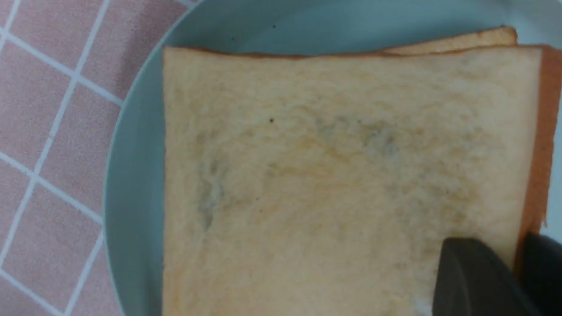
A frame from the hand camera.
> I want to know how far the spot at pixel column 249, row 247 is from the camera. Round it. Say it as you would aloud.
Sixteen centimetres.
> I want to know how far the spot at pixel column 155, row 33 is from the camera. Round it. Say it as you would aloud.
Twenty-four centimetres.
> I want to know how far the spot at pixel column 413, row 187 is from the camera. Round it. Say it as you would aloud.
Fourteen centimetres.
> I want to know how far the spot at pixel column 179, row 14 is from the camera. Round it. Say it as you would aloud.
Twenty-three centimetres.
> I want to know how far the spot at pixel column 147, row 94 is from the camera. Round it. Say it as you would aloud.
Twenty-two centimetres.
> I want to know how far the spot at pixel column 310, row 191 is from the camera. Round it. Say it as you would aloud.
Sixteen centimetres.
